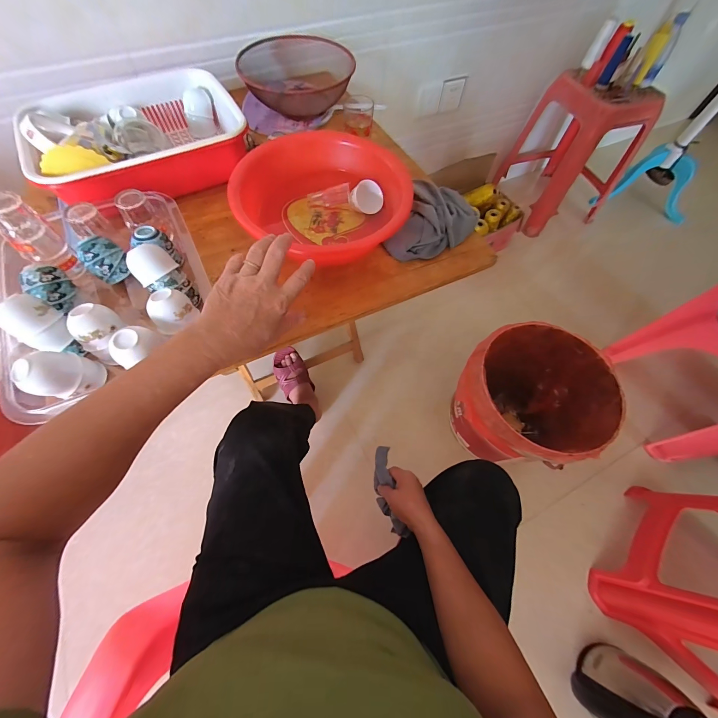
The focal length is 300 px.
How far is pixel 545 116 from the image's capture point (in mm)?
1281

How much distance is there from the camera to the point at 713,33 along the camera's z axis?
122.2 cm

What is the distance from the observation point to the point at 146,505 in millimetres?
815

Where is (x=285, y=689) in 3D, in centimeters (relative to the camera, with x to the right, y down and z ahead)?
(-4.9, 21.9, 20.2)

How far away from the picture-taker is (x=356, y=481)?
2.714ft

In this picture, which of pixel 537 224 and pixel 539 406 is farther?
pixel 537 224

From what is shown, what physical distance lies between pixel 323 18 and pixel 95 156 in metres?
0.615

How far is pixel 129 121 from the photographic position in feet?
1.674

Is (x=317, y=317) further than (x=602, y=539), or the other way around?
(x=602, y=539)

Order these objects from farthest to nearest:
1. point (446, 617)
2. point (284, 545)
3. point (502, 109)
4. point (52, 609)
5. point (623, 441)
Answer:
1. point (502, 109)
2. point (623, 441)
3. point (284, 545)
4. point (446, 617)
5. point (52, 609)

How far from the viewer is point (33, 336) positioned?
362 mm

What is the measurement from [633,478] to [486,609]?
0.880m

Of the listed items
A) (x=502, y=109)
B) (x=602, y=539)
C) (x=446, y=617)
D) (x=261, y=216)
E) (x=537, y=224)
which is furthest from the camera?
(x=537, y=224)

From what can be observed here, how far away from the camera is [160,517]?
2.624ft

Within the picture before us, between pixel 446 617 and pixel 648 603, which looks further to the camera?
pixel 648 603

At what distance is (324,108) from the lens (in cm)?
66.5

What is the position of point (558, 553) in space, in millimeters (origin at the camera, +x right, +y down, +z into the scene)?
(523, 511, 798)

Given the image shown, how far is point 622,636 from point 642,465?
1.510 feet

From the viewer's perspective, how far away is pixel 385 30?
767 mm

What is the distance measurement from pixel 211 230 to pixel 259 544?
493 mm

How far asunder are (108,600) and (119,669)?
582 millimetres

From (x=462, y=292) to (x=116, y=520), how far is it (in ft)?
4.916

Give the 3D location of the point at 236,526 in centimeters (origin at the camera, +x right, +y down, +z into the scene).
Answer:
(-16.7, 22.8, 41.4)
